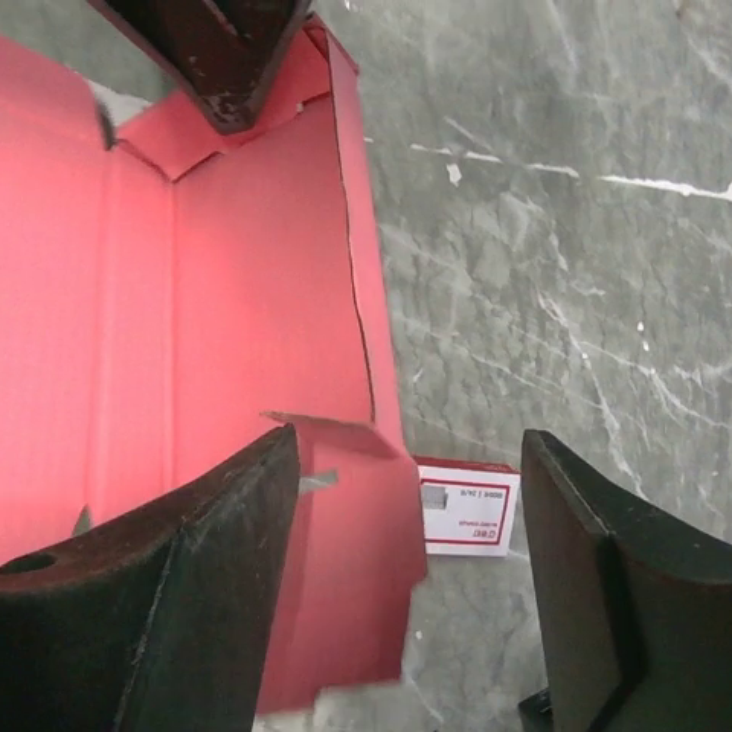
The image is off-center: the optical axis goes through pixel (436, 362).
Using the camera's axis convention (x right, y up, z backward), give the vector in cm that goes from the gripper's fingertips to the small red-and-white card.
(1.8, -3.4, -13.0)
